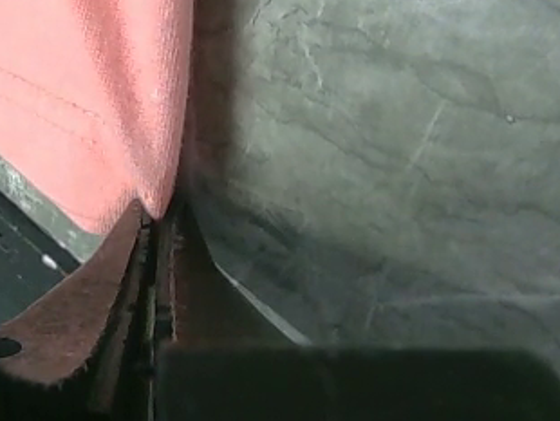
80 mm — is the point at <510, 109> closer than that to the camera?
No.

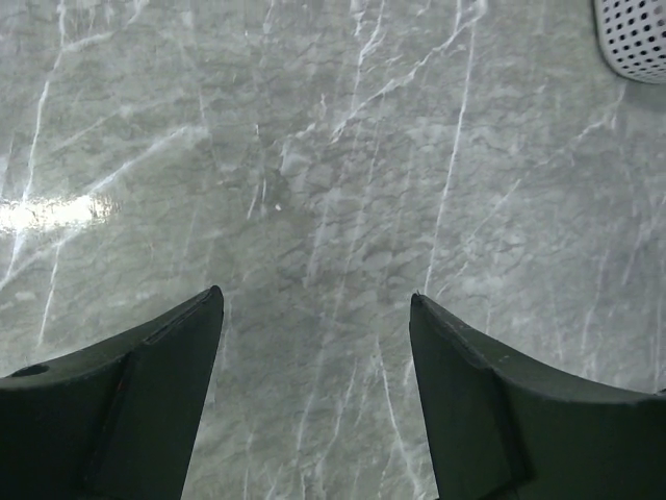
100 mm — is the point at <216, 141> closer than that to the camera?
No.

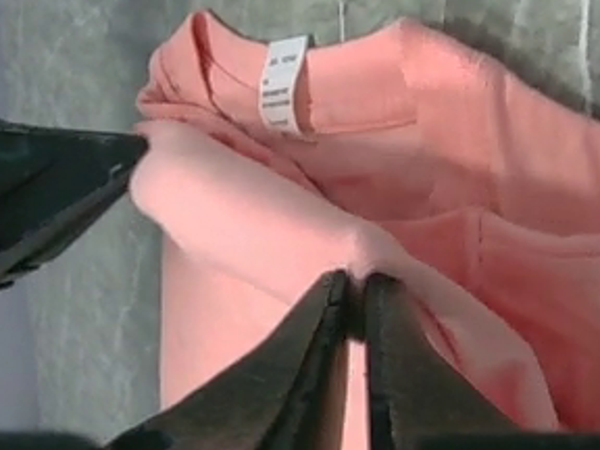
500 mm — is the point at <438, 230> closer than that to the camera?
Yes.

